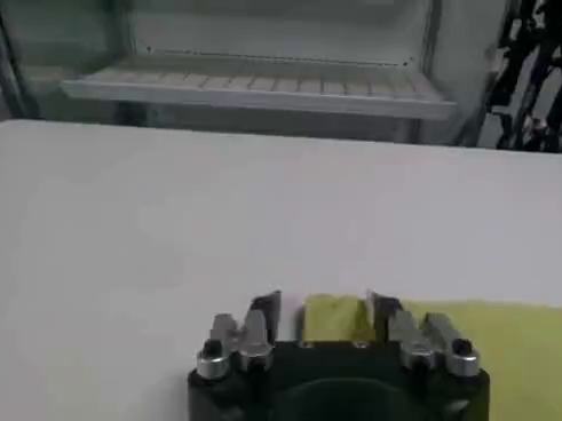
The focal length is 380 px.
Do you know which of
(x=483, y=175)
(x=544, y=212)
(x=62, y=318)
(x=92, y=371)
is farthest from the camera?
(x=483, y=175)

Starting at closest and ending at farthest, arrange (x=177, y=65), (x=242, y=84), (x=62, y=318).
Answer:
(x=62, y=318)
(x=242, y=84)
(x=177, y=65)

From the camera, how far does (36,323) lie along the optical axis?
21.6cm

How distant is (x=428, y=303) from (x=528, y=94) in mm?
930

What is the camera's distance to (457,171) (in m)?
0.36

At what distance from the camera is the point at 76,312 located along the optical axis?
221 mm

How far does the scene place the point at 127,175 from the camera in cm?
36.1

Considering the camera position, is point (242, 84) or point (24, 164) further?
point (242, 84)

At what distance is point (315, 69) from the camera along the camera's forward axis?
1.01 metres

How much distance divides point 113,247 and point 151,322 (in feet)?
0.27

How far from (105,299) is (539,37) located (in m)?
1.08

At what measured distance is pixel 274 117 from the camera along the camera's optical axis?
122.6 cm

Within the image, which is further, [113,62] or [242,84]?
[113,62]

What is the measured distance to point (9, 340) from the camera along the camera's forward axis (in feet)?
0.68

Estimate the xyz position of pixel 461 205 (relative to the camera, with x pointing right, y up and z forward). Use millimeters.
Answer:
(152, 4, 307)

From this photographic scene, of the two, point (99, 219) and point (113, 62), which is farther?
point (113, 62)

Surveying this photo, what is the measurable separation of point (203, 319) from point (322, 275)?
7.8 cm

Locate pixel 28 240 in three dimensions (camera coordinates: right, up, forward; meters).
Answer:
(-0.181, -0.022, 0.279)

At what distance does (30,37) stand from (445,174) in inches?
34.62

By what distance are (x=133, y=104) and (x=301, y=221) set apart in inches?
43.67

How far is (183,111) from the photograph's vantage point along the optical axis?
1254mm

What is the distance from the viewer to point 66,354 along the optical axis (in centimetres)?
19.8

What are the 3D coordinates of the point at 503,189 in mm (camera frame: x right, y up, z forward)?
(200, 19, 327)
